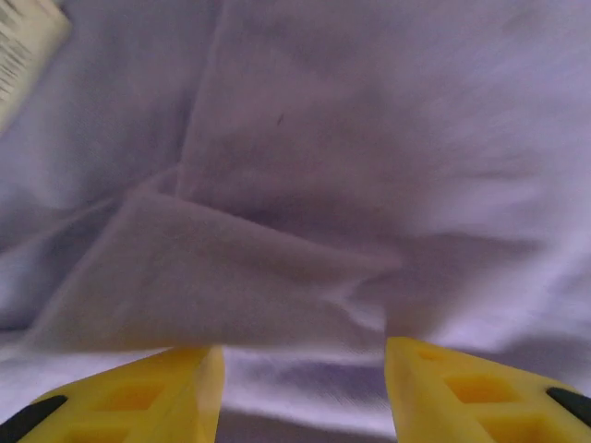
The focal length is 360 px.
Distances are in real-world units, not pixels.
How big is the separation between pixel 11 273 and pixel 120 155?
1.67 inches

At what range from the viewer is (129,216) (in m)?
0.09

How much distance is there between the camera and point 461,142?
99 mm

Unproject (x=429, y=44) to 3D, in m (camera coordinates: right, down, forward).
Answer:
(0.033, -0.045, 0.091)

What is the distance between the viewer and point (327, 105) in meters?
0.09

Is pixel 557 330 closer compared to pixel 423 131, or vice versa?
pixel 423 131

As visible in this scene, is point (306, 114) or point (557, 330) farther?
point (557, 330)

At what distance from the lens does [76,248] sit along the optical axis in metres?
0.09

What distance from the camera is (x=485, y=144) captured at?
0.327 feet

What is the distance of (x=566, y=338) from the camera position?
121 millimetres

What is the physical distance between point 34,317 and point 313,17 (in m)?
0.10

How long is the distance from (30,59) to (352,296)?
10.0cm

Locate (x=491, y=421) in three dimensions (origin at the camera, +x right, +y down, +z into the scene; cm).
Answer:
(3.1, 3.2, 5.7)

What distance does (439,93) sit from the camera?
3.72 inches

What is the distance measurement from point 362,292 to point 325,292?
1.3 centimetres

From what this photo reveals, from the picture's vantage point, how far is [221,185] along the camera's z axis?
95 millimetres
